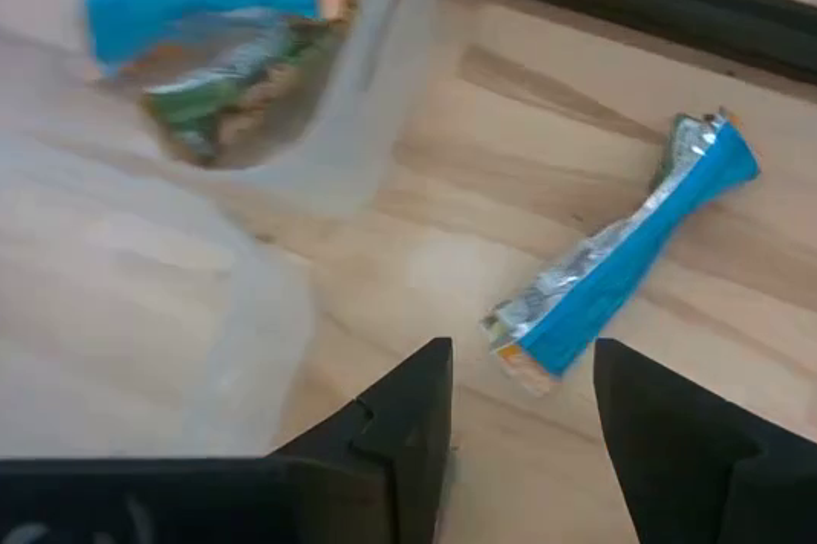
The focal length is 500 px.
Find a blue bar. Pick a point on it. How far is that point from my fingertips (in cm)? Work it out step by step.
Where the fingertips would meet: at (524, 355), depth ≈ 10.9 cm
Blue bar: at (621, 262), depth ≈ 19.2 cm
Ahead = object depth − fingertip depth = 19.2 − 10.9 = 8.3 cm
Right of the fingertips ≈ 4.6 cm
Down from the fingertips ≈ -2.2 cm
Straight-line distance = √(ahead² + right² + down²) = √(8.3² + 4.6² + (-2.2)²) = 9.7 cm
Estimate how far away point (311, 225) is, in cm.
21.8
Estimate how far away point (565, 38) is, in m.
0.224
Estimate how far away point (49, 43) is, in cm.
23.9
